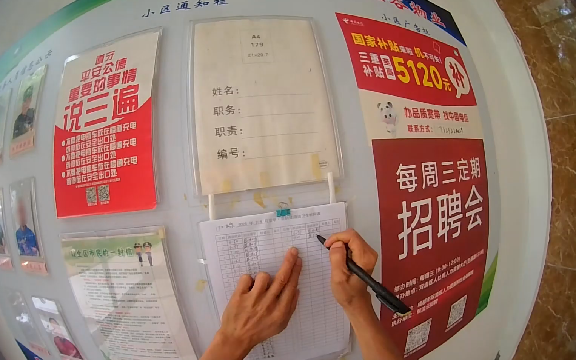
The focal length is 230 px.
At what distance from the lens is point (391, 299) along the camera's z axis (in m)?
0.225

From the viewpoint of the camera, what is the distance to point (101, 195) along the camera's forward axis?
261mm

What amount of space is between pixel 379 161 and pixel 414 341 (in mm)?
421

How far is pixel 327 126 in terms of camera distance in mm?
346

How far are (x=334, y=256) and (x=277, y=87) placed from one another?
0.829 feet

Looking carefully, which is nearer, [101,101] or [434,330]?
[101,101]

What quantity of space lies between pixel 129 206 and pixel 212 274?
0.514 feet

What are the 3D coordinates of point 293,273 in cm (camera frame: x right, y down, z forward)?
(0.9, 13.1, 30.5)

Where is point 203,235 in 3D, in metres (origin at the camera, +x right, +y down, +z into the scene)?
(-0.115, 0.076, 0.294)

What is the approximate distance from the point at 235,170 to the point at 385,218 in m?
0.256

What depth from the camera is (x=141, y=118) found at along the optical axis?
0.281 meters

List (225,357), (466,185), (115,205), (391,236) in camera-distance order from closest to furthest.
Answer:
1. (225,357)
2. (115,205)
3. (391,236)
4. (466,185)

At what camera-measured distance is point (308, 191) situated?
0.339 metres

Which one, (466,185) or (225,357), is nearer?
(225,357)

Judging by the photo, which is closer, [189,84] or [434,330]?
[189,84]

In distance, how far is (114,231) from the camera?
265 millimetres

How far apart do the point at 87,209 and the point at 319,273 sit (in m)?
0.376

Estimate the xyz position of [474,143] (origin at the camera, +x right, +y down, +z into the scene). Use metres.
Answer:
(0.475, -0.097, 0.439)

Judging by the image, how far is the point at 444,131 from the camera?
0.409 meters

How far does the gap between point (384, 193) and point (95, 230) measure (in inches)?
18.60

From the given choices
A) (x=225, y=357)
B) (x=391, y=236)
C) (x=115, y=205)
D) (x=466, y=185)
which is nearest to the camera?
(x=225, y=357)

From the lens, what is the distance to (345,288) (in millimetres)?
278

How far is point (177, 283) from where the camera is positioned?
290 mm
